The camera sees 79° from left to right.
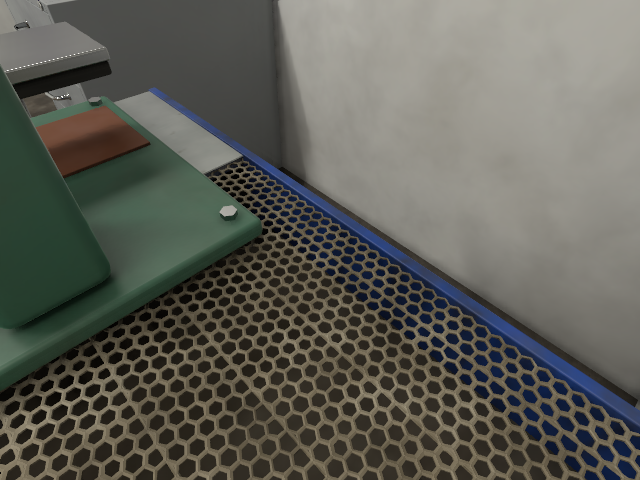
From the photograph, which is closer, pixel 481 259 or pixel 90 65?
pixel 90 65

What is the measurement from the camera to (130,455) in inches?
9.41

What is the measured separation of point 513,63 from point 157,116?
2.318 feet

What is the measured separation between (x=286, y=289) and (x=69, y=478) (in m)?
0.245

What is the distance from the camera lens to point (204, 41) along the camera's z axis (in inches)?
44.72

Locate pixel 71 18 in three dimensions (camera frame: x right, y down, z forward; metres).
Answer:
(-0.567, -0.505, 0.890)

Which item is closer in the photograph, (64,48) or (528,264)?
(64,48)

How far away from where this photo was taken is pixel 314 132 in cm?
139.0

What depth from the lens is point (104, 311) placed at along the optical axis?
0.940 feet

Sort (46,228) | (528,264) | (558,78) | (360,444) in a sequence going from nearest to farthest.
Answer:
(46,228), (360,444), (558,78), (528,264)

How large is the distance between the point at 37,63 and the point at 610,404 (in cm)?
51.8

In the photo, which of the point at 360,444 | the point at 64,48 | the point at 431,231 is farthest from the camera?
the point at 431,231

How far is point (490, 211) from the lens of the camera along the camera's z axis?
3.346 ft

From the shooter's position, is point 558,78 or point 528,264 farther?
point 528,264

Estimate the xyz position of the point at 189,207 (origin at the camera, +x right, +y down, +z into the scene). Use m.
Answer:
(-0.123, -0.031, 0.367)

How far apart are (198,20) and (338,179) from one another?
656mm

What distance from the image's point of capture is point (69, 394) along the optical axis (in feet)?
1.152

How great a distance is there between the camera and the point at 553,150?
832 millimetres

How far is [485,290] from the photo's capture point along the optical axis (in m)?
1.168

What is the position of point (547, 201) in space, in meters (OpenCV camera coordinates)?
(0.523, -0.088, 0.896)

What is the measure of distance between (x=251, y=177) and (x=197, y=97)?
2.984ft

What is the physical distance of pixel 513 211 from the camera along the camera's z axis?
971 millimetres

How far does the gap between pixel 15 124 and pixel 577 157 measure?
0.921 meters
